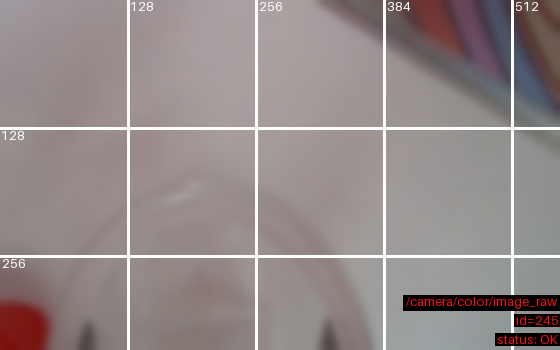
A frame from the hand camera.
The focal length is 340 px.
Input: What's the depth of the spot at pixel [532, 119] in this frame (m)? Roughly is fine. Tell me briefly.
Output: About 0.23 m from the camera.
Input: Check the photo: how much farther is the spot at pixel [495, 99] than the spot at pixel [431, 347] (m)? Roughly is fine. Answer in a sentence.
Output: The spot at pixel [495, 99] is 0.05 m farther back.
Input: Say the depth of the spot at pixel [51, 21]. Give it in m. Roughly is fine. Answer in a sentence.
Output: It's 0.20 m away.
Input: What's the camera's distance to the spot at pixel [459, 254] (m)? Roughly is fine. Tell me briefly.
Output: Close to 0.19 m.
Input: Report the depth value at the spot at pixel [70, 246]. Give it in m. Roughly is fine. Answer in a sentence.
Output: Its depth is about 0.17 m.
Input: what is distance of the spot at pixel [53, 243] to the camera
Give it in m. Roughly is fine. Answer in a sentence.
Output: The depth is 0.17 m.
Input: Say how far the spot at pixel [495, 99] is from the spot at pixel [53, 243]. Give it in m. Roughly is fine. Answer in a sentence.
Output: The distance is about 0.27 m.
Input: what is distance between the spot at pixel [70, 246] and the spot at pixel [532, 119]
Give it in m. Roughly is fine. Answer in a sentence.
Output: It comes to 0.27 m.
